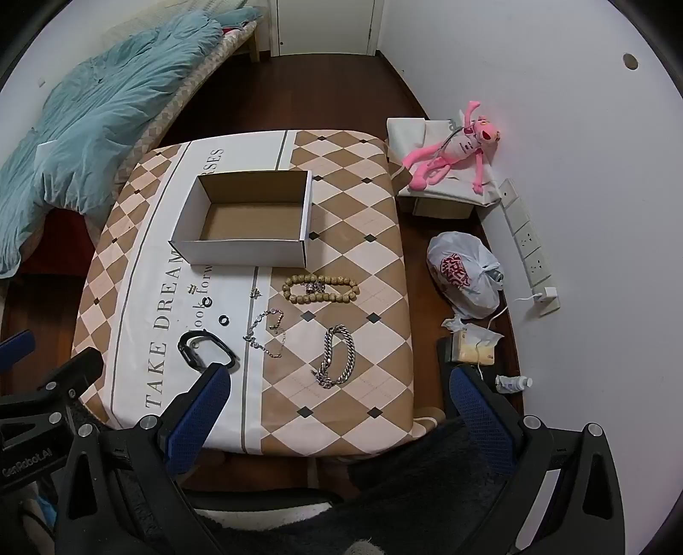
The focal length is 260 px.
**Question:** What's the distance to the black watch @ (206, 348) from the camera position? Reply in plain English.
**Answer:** Relative to the camera, the black watch @ (206, 348) sits at a depth of 307 millimeters.

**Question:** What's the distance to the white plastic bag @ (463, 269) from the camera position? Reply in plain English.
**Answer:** Relative to the camera, the white plastic bag @ (463, 269) sits at a depth of 669 millimeters.

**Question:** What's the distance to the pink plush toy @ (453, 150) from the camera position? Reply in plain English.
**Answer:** Relative to the camera, the pink plush toy @ (453, 150) sits at a depth of 754 millimeters.

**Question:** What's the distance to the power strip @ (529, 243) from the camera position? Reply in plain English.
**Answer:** Relative to the camera, the power strip @ (529, 243) sits at a depth of 619 millimeters.

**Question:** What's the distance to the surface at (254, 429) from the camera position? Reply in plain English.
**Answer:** Relative to the camera, the surface at (254, 429) sits at a depth of 275 millimeters.

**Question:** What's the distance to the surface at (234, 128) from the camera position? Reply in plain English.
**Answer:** Relative to the camera, the surface at (234, 128) sits at a depth of 1125 millimeters.

